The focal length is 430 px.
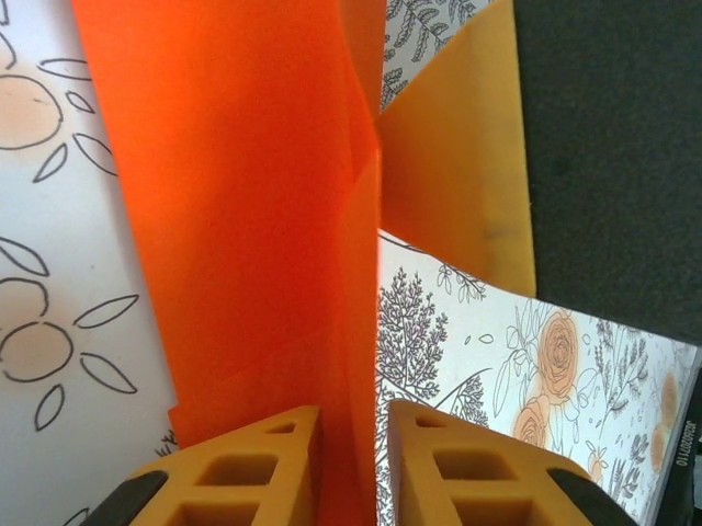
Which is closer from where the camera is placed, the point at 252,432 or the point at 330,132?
the point at 252,432

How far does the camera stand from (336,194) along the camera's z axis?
104mm

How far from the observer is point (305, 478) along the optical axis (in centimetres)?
6.5

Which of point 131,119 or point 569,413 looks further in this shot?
point 569,413

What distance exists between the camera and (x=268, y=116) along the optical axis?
93mm

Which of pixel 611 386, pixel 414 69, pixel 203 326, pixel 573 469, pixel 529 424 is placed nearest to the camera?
pixel 573 469

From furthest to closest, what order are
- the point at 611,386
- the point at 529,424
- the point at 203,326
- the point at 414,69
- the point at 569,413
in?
the point at 611,386 > the point at 569,413 > the point at 529,424 > the point at 414,69 > the point at 203,326

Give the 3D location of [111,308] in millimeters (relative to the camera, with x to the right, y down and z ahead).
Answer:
(-40, 8, 74)

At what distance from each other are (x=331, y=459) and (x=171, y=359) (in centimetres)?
3.9

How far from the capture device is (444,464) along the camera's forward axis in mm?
71

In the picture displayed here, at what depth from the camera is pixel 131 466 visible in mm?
75

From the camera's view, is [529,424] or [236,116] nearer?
[236,116]

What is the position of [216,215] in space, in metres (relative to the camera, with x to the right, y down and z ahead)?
(-0.026, -0.009, 0.085)

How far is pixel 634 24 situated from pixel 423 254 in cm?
8.8

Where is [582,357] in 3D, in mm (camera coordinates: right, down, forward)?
(112, 45, 203)

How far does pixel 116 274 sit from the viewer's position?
75mm

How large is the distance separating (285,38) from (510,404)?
0.462 ft

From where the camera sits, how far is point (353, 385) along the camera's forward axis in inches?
3.49

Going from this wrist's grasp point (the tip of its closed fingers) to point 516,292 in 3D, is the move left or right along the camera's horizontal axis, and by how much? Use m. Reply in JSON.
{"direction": "right", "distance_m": 0.020}

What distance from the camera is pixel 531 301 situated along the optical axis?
0.172 meters

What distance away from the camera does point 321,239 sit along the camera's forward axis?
0.101 m

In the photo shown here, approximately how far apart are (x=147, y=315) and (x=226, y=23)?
0.196 ft

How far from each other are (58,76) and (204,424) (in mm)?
66

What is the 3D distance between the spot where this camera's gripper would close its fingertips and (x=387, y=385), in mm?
25

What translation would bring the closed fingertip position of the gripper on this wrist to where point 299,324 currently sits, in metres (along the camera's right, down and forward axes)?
(-0.012, -0.021, 0.003)

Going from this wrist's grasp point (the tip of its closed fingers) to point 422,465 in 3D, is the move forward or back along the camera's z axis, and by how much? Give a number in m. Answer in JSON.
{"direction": "back", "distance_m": 0.029}

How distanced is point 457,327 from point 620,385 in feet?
0.518
